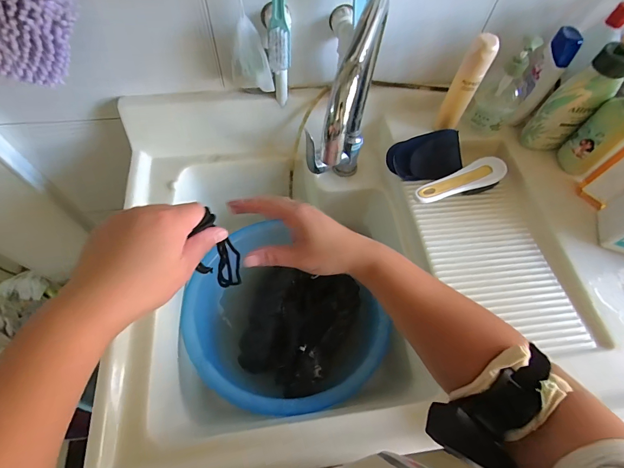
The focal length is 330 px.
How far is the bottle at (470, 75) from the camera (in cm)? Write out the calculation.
Endpoints: (491, 33), (444, 129)
Actual span ~ 17.7 cm
Apparent span = sqrt((491 - 444)**2 + (129 - 33)**2) = 107 px
Depth = focal length * actual span / apparent span = 330 * 17.7 / 107 = 54.6 cm
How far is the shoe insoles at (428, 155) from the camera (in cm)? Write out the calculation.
Endpoints: (386, 166), (459, 145)
Actual span ~ 13.6 cm
Apparent span = sqrt((459 - 386)**2 + (166 - 145)**2) = 76 px
Depth = focal length * actual span / apparent span = 330 * 13.6 / 76 = 59.1 cm
